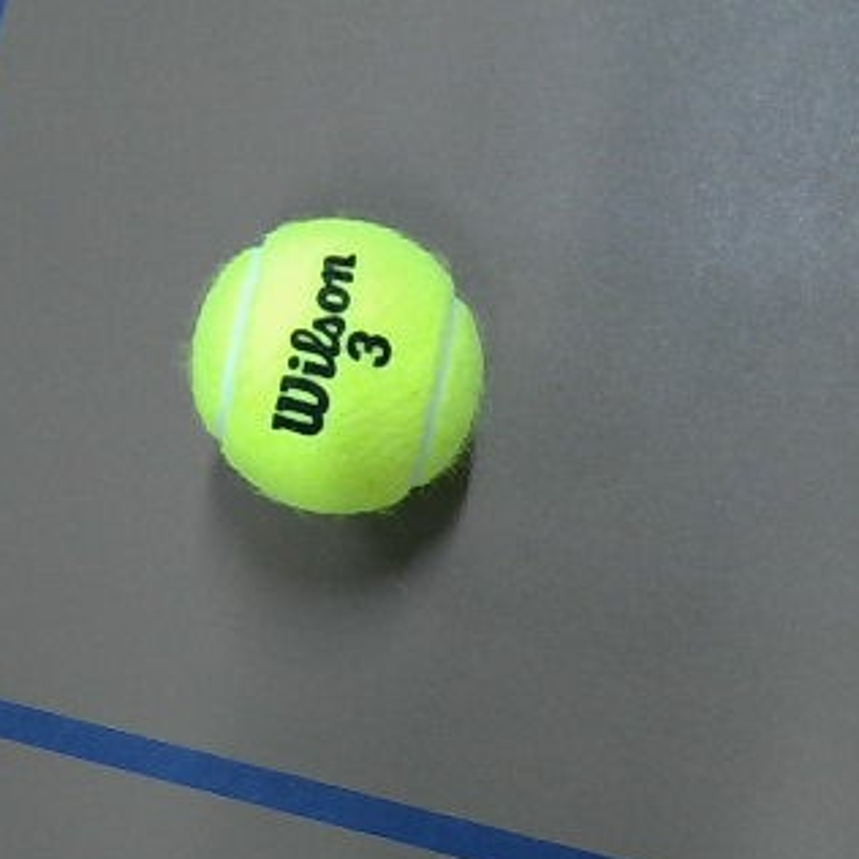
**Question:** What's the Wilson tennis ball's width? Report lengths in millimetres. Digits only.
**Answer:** 63

